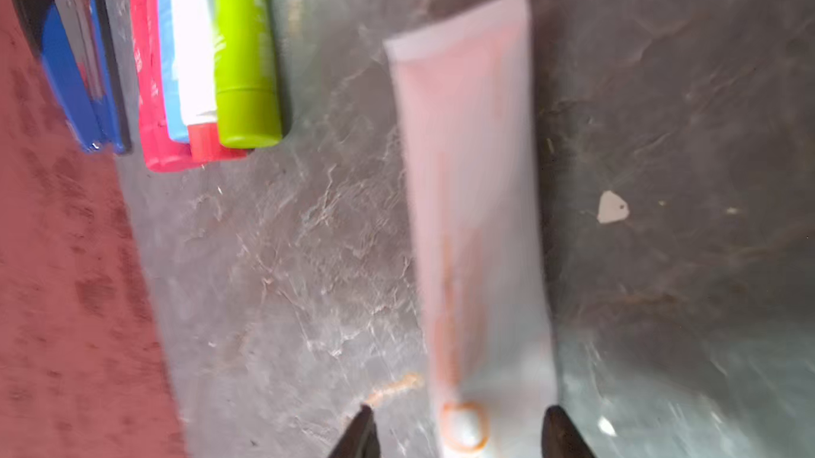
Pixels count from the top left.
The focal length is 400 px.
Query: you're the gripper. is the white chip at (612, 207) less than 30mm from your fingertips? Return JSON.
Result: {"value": false}
